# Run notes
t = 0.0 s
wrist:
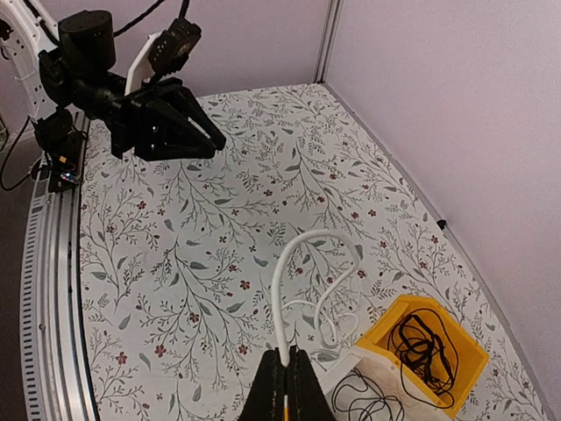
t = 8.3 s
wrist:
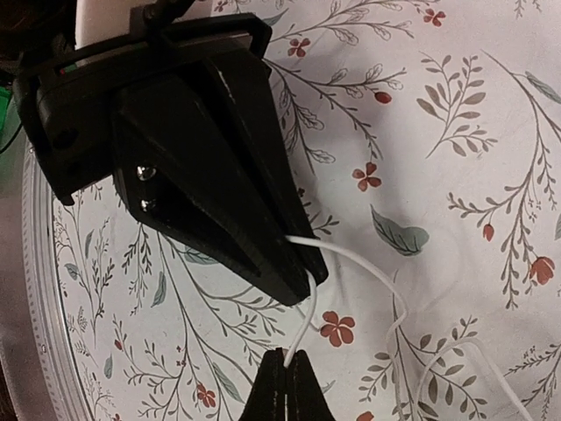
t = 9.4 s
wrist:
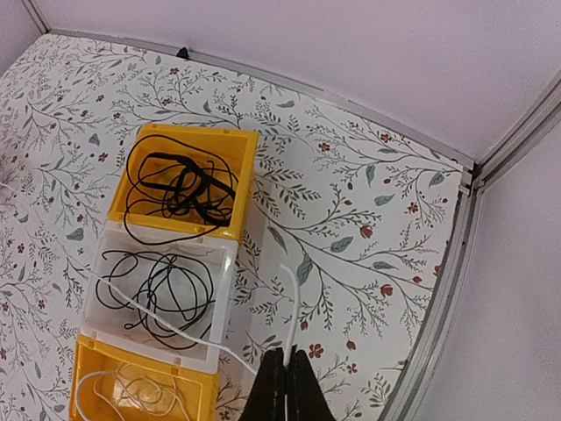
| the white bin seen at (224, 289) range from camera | 247 millimeters |
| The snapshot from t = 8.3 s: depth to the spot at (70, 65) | 66 millimeters |
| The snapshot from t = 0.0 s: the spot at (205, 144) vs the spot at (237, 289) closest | the spot at (205, 144) |
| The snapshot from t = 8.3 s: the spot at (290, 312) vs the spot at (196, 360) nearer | the spot at (290, 312) |
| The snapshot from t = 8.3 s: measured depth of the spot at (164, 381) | 168 millimeters |
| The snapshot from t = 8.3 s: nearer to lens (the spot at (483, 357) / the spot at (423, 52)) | the spot at (483, 357) |
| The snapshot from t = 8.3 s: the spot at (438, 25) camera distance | 116 millimeters |
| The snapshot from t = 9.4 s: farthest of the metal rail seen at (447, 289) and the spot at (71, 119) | the spot at (71, 119) |
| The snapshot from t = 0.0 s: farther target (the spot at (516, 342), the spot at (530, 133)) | the spot at (516, 342) |
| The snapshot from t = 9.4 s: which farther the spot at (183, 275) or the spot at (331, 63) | the spot at (331, 63) |
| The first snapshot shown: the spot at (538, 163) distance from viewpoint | 368 millimeters |
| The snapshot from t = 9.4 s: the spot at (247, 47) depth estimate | 443 millimeters |
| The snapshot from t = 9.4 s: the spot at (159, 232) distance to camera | 264 millimeters |
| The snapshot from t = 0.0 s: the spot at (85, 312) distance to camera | 390 millimeters |
